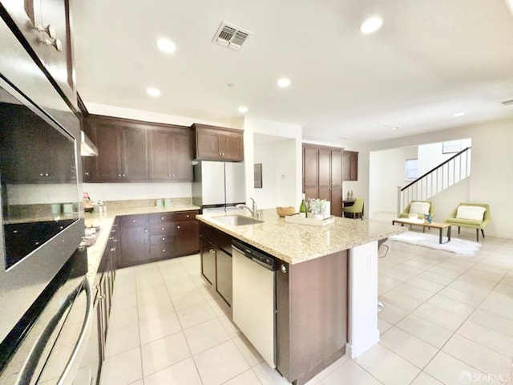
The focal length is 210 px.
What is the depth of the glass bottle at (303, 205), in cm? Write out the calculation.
Opposite edges: (304, 193), (303, 217)
Real size ~ 26.0 cm
Apparent size = sqrt((304 - 303)**2 + (217 - 193)**2) = 24 px
Depth = focal length * real size / apparent size = 210 * 26.0 / 24 = 227.5 cm
